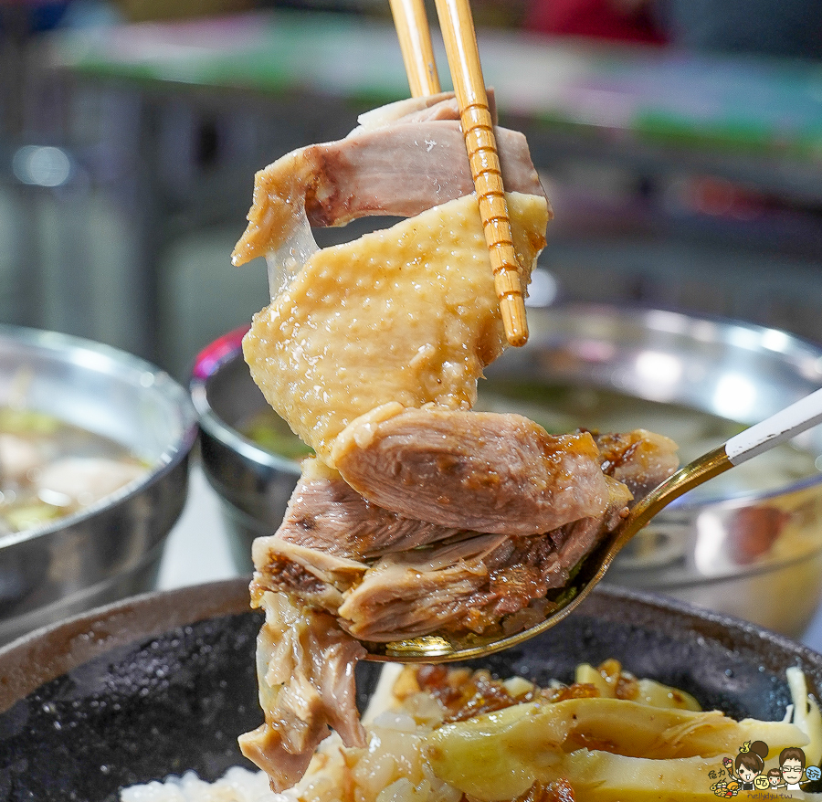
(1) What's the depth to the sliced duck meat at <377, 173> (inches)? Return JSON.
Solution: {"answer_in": 13.0}
